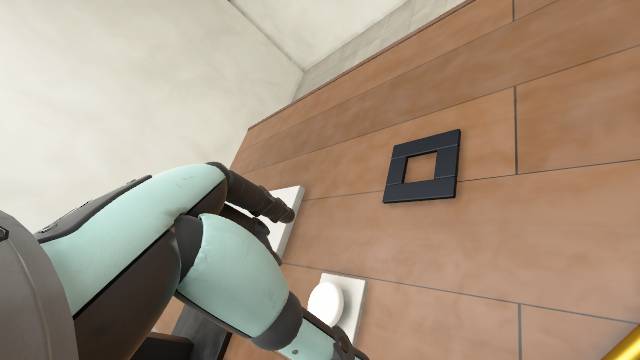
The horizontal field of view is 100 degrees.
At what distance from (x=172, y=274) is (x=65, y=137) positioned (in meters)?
2.614

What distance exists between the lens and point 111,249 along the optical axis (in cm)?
5.3

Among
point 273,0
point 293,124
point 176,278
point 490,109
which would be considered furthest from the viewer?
point 273,0

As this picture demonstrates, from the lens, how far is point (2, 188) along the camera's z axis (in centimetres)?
170.5

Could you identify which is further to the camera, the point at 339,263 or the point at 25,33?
the point at 25,33

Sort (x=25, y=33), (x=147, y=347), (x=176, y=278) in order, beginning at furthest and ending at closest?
(x=25, y=33)
(x=147, y=347)
(x=176, y=278)

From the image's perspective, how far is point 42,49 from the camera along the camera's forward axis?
191.5 centimetres

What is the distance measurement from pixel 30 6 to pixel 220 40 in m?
1.392

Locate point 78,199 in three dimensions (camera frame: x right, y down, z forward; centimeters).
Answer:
(-173.7, 14.0, 193.7)

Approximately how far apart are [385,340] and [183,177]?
1.071 feet

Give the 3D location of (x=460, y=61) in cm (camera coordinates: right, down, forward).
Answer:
(24.2, -20.4, 46.4)

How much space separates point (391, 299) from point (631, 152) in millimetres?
280

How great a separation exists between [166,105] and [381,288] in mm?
2642

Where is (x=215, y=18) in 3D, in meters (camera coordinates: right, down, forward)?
(-1.102, -1.703, 2.840)

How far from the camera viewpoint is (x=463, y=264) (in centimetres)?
30.2

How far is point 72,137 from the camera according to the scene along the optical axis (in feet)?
6.429

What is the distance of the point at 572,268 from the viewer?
23.7 centimetres

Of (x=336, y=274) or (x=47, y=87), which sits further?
(x=47, y=87)

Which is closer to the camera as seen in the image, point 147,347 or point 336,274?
point 336,274

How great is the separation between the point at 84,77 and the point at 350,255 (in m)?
2.617

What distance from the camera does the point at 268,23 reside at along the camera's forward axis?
3099 mm

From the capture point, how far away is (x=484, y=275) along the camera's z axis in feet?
0.925

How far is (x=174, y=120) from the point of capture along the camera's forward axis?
7.995 feet
